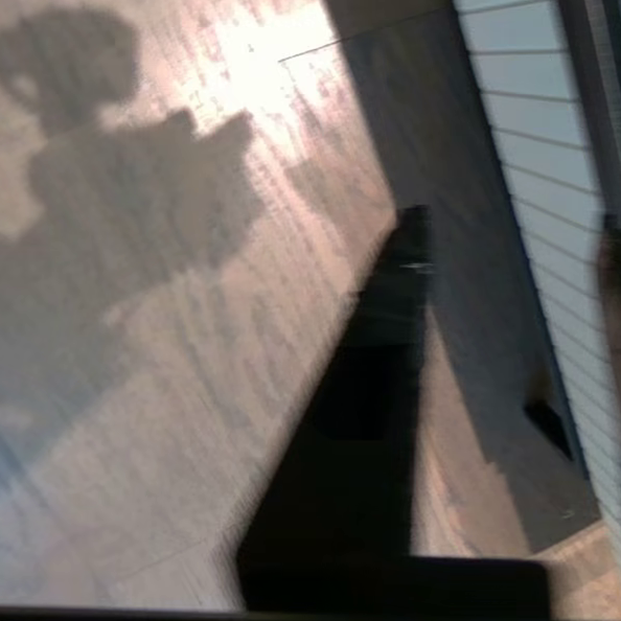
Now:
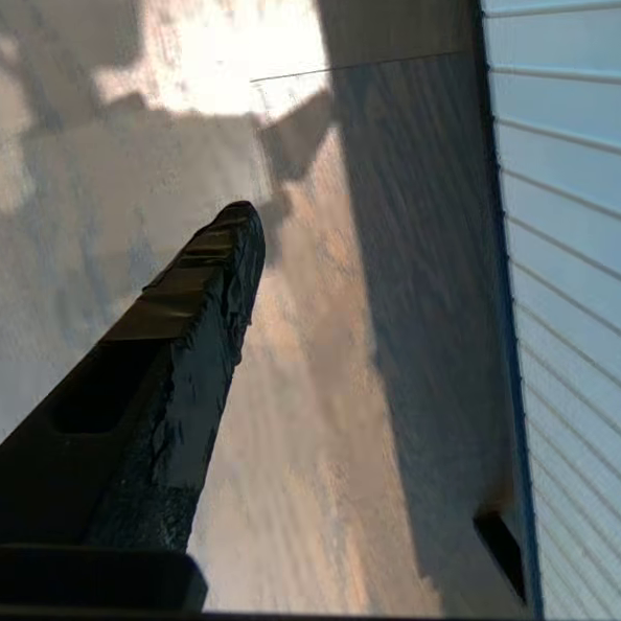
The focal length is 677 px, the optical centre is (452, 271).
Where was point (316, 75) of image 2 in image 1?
[329, 48]
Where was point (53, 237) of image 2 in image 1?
[148, 211]
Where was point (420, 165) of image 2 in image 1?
[426, 109]
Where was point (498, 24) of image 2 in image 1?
out of view
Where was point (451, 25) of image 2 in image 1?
out of view
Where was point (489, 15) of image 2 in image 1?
out of view
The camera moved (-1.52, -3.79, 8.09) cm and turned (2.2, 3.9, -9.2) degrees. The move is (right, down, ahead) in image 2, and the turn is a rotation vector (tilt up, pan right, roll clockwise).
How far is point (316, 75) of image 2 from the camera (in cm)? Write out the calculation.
Same point in image 1: (329, 48)
Lens distortion: small
With the camera's turn undone = (329, 48) rotated by (-2.2, -3.9, 9.2) degrees = (318, 53)
Disparity in y = 53 − 75 = -22 px
Pixels from centre = 53 − 271 = -218 px
Depth = (focal length × move down − pixels from centre × move ahead) / disparity = (677 × (-3.79) − (-218) × 8.09) / (-22) = (-2565.83 − (-1763.62)) / (-22) = -802.21 / (-22) = 36.5 cm
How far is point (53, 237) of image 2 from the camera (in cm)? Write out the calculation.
Same point in image 1: (148, 211)
Lens distortion: small
With the camera's turn undone = (148, 211) rotated by (-2.2, -3.9, 9.2) degrees = (104, 183)
Disparity in y = 183 − 237 = -54 px
Pixels from centre = 183 − 271 = -88 px
Depth = (focal length × move down − pixels from centre × move ahead) / disparity = (677 × (-3.79) − (-88) × 8.09) / (-54) = (-2565.83 − (-711.92)) / (-54) = -1853.91 / (-54) = 34.3 cm
